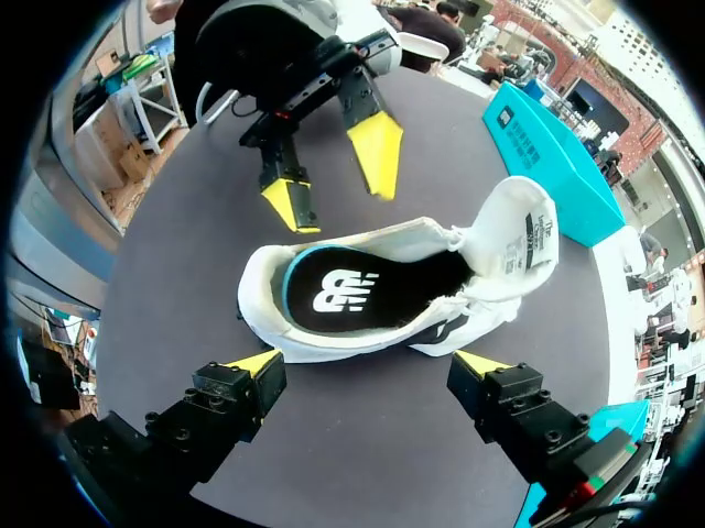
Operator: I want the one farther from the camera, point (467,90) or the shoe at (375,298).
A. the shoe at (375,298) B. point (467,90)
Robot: B.
